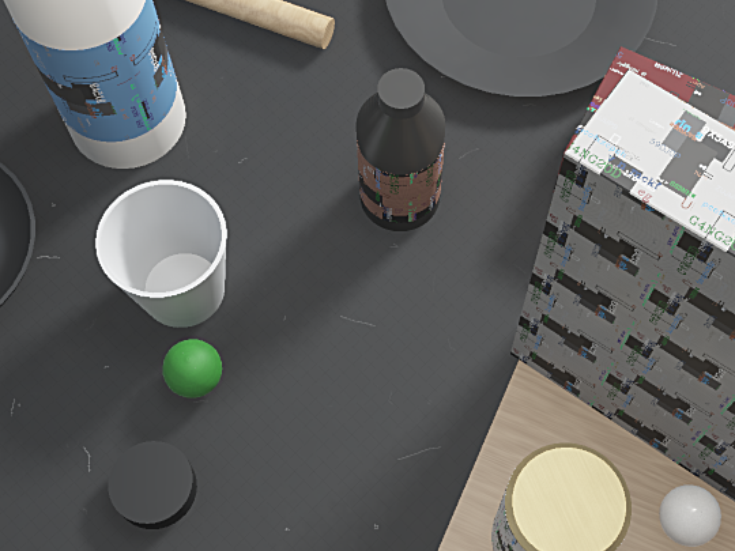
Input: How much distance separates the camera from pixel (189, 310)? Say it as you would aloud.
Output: Eighty centimetres
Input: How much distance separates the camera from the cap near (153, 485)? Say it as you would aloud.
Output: Seventy-eight centimetres
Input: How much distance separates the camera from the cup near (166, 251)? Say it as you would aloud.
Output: Eighty-five centimetres
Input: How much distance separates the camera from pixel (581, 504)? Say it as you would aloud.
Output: Sixty-seven centimetres
